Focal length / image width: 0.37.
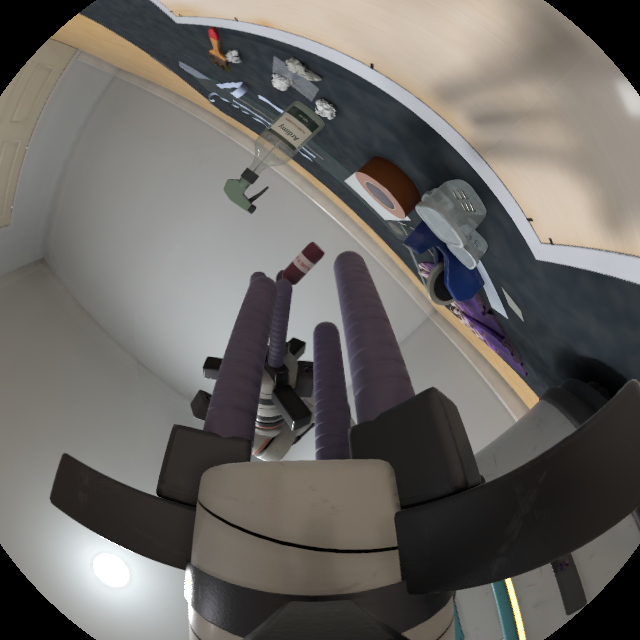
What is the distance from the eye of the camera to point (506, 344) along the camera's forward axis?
52.7cm

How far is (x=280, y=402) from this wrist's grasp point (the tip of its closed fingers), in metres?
0.140

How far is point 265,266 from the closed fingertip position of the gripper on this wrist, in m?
1.824

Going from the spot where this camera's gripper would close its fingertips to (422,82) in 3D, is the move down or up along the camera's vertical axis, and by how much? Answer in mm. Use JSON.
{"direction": "up", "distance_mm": 164}

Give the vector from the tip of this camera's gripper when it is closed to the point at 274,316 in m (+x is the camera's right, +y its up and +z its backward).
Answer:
(-0.037, -0.014, -0.072)

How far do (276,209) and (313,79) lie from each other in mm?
1588

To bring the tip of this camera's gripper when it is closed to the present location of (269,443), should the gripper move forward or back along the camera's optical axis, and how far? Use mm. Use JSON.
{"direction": "forward", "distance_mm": 158}

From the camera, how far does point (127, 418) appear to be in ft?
5.573

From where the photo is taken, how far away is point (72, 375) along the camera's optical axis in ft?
4.626

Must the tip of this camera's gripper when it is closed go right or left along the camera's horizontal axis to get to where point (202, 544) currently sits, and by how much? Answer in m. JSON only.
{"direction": "left", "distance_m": 0.019}

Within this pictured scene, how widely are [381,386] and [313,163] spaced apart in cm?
103.1

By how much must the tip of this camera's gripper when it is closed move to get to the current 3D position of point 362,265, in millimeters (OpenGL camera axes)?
(24, 8, 34)

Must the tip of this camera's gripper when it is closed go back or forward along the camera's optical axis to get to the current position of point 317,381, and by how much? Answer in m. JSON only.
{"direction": "back", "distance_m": 0.022}

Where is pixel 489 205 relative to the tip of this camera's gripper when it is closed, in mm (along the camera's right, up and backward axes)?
(208, 121, -68)

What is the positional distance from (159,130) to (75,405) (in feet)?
8.774

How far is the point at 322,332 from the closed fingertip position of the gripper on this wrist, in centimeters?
2.5

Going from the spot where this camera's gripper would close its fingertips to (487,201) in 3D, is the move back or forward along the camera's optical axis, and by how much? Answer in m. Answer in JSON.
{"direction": "forward", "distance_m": 0.065}

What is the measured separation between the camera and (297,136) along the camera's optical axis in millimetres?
361

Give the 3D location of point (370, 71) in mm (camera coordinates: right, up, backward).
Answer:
(45, 222, -122)

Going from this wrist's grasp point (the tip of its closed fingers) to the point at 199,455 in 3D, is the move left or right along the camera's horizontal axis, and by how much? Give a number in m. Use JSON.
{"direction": "left", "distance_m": 0.028}
